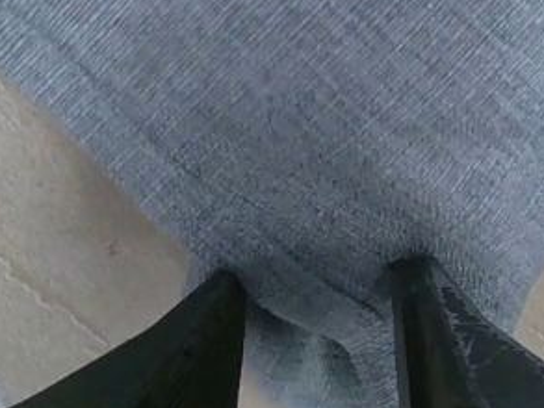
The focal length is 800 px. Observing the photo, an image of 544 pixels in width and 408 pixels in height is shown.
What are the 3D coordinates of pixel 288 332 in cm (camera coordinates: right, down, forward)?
(0.4, 2.5, 15.9)

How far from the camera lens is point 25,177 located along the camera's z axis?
148 millimetres

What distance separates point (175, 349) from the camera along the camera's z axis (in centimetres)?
10.3

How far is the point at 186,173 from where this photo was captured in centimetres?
13.8

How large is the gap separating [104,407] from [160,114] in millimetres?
60

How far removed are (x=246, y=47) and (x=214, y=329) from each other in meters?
0.044

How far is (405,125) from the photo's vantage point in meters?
0.126

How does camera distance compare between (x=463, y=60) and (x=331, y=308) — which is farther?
(x=331, y=308)

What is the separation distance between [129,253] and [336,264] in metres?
0.043

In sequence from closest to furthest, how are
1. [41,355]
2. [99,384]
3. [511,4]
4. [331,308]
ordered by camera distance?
[99,384] < [511,4] < [331,308] < [41,355]

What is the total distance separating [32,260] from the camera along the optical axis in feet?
0.511

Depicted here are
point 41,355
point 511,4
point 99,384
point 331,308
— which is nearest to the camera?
point 99,384

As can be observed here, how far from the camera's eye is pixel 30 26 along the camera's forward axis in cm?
13.2

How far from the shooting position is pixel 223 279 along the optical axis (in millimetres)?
137

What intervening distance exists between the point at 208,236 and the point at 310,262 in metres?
0.019

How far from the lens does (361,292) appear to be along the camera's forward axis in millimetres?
142

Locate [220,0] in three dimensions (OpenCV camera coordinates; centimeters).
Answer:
(-0.8, -3.2, 12.5)

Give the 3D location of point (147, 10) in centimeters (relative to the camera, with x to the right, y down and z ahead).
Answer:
(-1.9, -3.1, 12.8)

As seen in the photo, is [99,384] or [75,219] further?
[75,219]

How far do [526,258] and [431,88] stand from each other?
0.039 m

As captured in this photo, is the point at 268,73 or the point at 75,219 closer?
the point at 268,73

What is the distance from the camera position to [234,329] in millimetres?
132

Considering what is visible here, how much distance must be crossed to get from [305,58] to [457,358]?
0.053m
